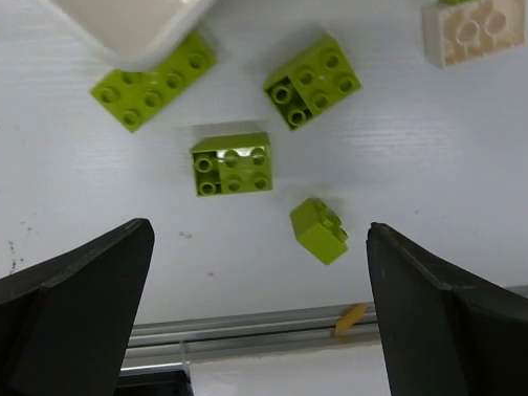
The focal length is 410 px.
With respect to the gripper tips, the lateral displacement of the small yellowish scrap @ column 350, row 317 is 7.2 cm right.
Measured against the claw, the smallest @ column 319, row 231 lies right.
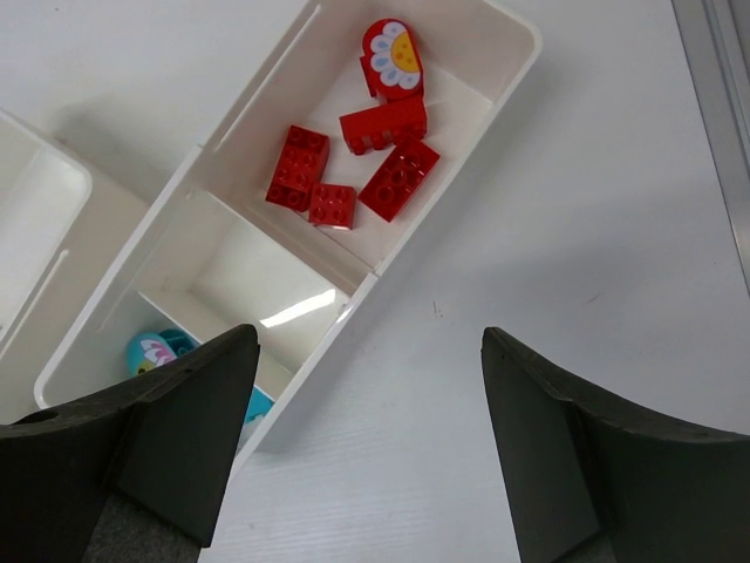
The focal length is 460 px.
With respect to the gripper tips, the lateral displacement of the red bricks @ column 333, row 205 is 3.5 cm left.
